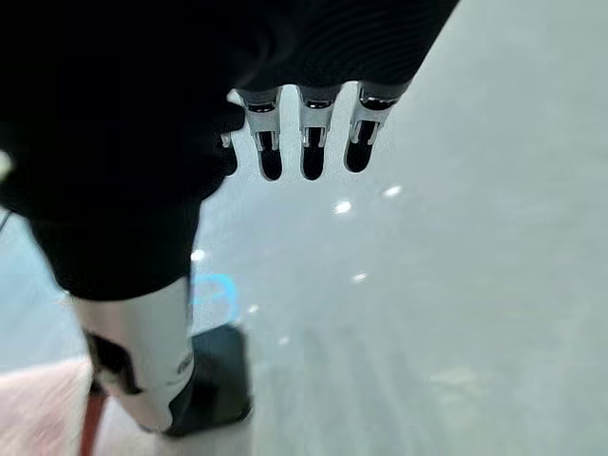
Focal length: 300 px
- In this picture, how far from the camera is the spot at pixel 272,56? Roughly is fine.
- The depth is 7cm.
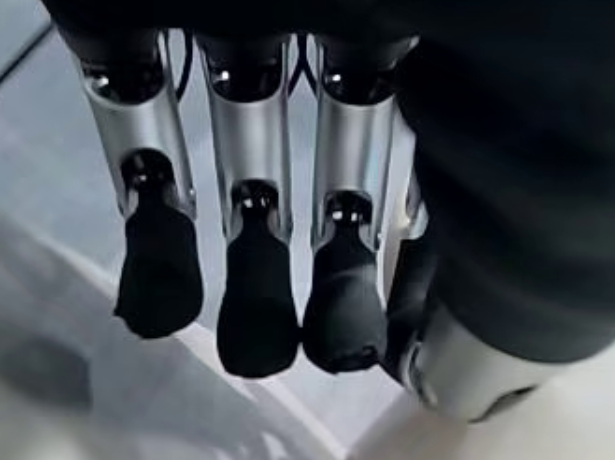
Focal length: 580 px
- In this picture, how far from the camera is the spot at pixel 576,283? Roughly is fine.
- The depth is 7cm.
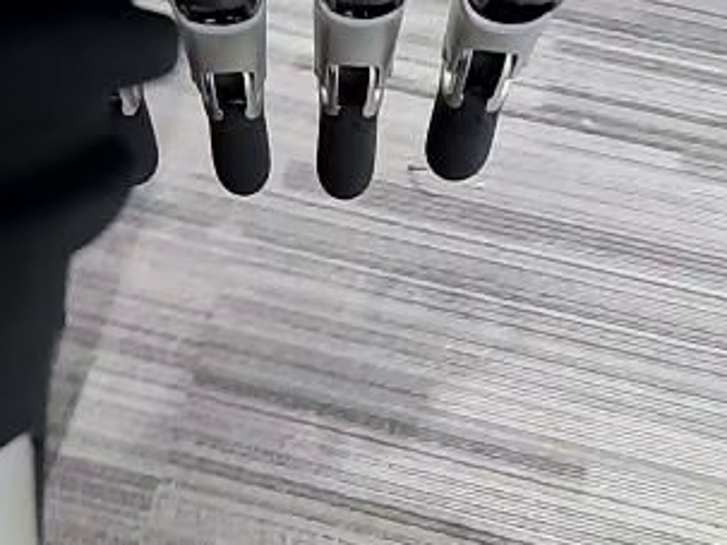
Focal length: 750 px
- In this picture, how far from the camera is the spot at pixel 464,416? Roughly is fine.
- The depth is 63cm.
